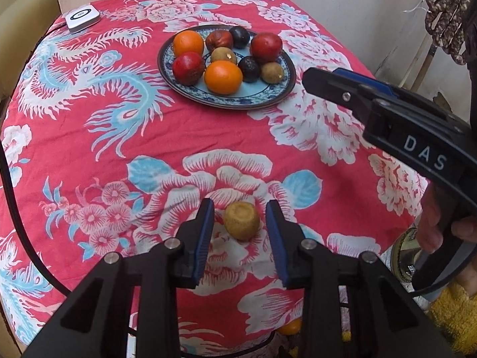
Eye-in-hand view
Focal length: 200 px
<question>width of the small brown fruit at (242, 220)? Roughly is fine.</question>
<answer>It's about 23 mm across.</answer>
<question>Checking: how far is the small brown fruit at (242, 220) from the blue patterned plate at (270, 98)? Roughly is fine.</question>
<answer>Around 120 mm, point to point.</answer>
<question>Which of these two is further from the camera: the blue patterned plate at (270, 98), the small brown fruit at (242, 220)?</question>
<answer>The more distant is the blue patterned plate.</answer>
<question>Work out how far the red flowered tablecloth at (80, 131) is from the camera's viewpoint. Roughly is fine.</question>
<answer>The depth is 142 mm.</answer>
